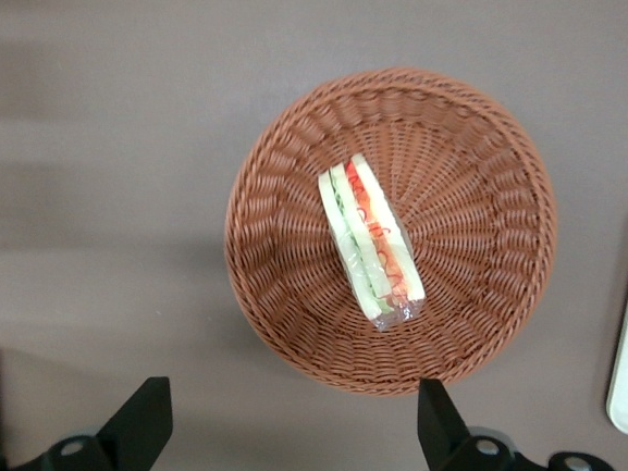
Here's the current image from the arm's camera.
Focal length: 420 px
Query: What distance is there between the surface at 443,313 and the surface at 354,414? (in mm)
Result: 151 mm
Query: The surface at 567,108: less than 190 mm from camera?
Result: No.
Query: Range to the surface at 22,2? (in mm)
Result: Around 401 mm.
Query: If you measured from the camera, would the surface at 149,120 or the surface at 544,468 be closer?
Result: The surface at 544,468 is nearer.
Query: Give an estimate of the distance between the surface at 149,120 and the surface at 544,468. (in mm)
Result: Estimated: 416 mm.
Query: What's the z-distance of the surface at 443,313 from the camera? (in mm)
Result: Maybe 421 mm.
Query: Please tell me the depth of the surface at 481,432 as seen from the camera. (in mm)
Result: Around 457 mm.
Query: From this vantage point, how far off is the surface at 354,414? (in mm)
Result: I'd estimate 456 mm.
